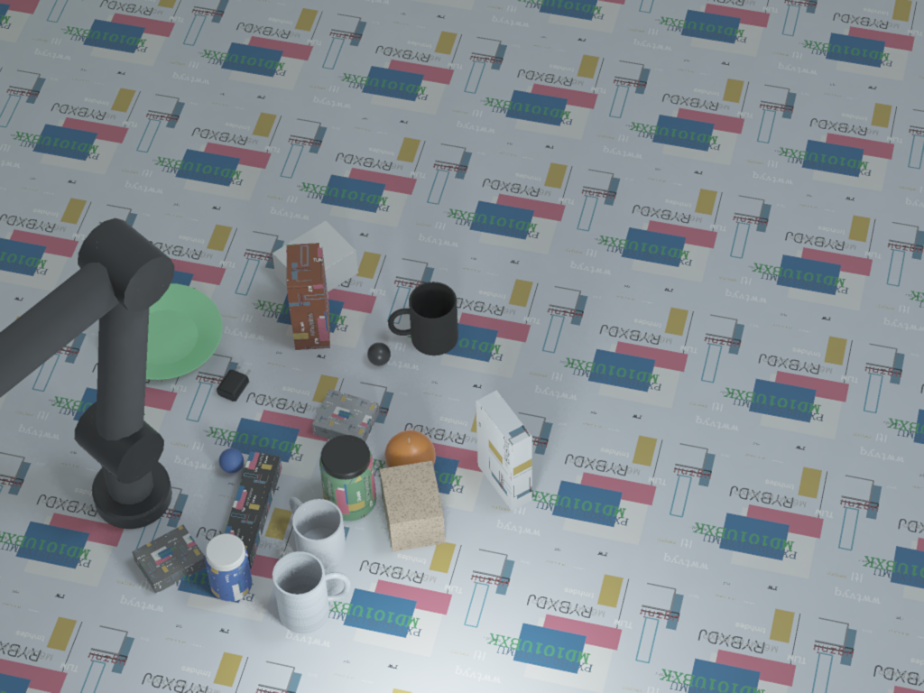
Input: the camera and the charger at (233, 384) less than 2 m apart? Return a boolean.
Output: false
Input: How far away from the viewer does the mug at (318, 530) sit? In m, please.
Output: Its depth is about 3.69 m.
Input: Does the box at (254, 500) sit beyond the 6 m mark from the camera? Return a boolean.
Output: false
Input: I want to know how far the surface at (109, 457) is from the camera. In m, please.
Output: 3.56 m.
